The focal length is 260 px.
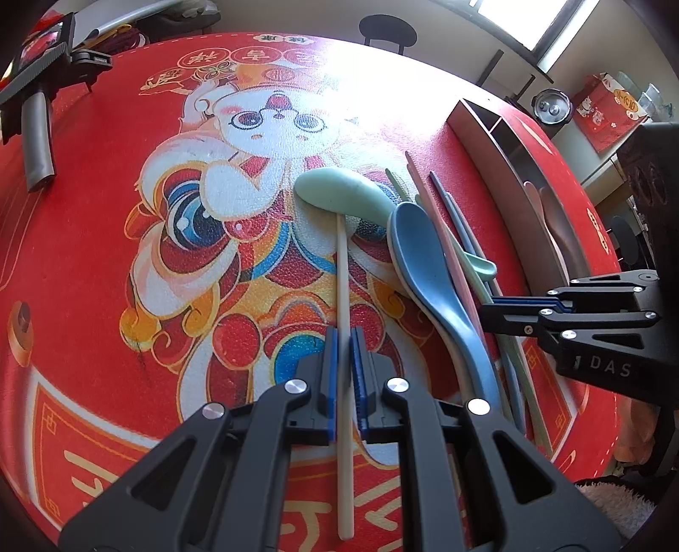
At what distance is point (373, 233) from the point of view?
0.17 m

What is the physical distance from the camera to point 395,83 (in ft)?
0.95

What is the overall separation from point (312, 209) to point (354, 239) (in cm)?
3.2

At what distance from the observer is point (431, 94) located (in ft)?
1.02

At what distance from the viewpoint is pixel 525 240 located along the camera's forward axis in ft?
0.63

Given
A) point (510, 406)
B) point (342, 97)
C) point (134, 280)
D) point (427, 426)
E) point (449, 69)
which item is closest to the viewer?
point (427, 426)

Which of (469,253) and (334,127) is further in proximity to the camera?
(334,127)

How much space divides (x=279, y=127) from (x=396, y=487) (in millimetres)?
261

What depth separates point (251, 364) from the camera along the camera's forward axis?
11.5 cm

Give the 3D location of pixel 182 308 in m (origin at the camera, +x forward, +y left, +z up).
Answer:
(0.115, 0.080, -0.018)

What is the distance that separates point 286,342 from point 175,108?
9.02 inches

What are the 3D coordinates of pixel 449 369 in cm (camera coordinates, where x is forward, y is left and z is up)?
(14.0, -6.7, -5.8)

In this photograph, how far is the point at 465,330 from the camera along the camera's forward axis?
0.12 m

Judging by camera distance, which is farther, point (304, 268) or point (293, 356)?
point (304, 268)

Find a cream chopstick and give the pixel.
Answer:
(344, 263)

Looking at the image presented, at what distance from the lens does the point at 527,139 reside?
1.287 ft

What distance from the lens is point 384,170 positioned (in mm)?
195

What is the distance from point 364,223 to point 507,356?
5.40 inches
